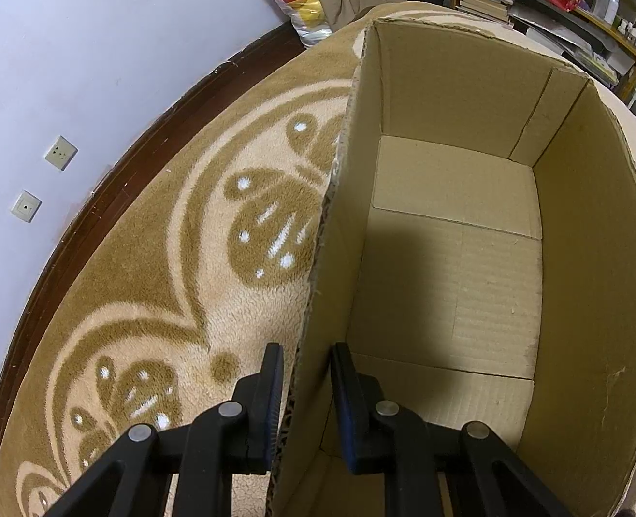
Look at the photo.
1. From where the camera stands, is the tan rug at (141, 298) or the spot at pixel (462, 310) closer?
the spot at pixel (462, 310)
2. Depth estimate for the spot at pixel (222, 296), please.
21.3 centimetres
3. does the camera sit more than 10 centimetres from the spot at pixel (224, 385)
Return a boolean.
true
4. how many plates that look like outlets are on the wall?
there are two of them on the wall.
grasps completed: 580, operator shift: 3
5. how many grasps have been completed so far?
580 grasps have been completed so far.
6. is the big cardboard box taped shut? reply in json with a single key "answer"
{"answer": "no"}
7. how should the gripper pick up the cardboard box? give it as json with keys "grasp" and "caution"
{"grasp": "pinch one of the upright side walls near its top edge", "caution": "squeeze gently so the cardboard doesn't crease or tear"}
